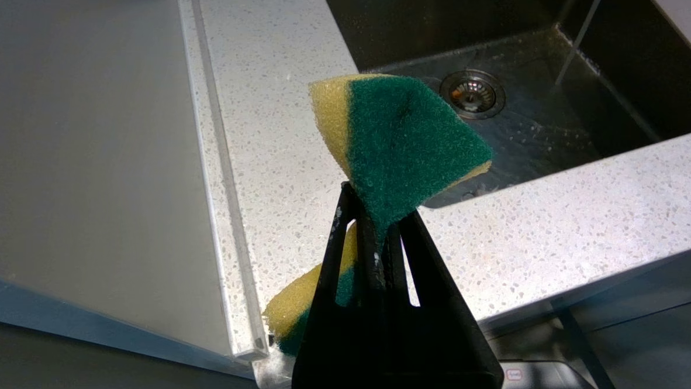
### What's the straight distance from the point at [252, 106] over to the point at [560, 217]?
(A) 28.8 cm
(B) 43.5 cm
(A)

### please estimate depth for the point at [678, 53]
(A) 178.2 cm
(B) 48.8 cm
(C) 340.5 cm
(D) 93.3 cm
(B)

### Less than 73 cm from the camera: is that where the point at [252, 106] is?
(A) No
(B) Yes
(B)

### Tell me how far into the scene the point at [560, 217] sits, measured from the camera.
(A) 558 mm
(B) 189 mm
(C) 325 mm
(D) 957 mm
(C)

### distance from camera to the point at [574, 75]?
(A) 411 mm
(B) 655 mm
(B)

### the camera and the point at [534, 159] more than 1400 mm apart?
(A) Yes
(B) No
(B)

